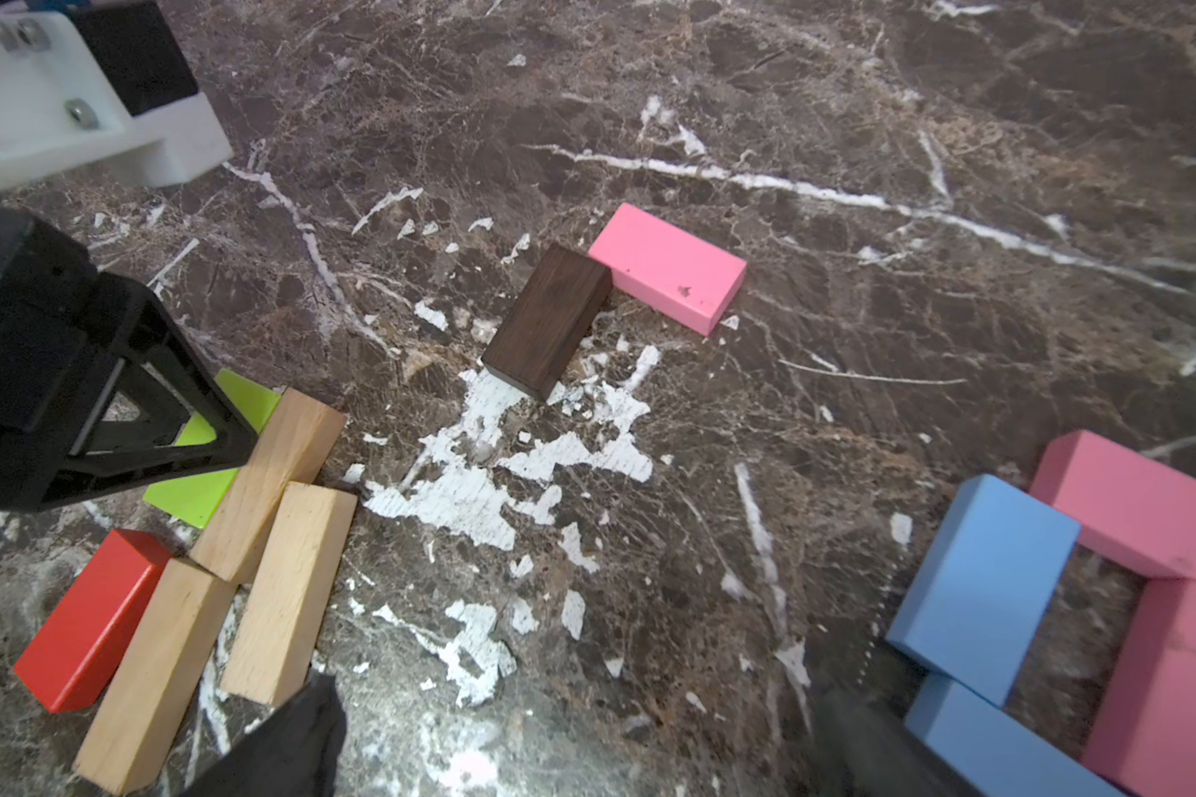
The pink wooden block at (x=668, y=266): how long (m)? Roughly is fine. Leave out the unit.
0.06
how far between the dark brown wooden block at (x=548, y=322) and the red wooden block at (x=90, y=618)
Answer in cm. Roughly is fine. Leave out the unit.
22
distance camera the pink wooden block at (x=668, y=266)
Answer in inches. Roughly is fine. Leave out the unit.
8
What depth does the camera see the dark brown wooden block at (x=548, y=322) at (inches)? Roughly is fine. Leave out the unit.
8
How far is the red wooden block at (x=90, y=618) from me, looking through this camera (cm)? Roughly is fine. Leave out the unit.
19
